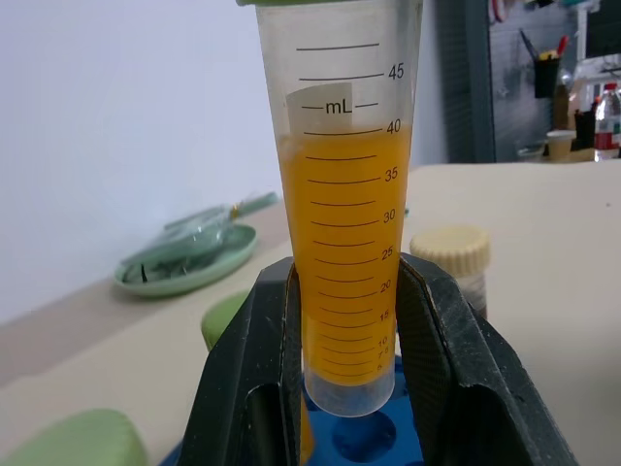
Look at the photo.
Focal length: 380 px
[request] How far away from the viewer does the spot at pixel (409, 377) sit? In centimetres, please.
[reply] The camera is 8.1 centimetres from the spot at pixel (409, 377).
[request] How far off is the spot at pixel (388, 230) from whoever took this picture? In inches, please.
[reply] The camera is 3.2 inches from the spot at pixel (388, 230).
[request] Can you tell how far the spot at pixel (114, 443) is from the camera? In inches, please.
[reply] The depth is 3.8 inches.
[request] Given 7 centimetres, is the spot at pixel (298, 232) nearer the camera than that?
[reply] no
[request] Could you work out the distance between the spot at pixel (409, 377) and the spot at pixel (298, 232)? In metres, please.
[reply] Somewhere around 0.039 metres.
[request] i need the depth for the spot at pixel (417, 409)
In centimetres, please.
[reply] 7.3 centimetres, roughly.
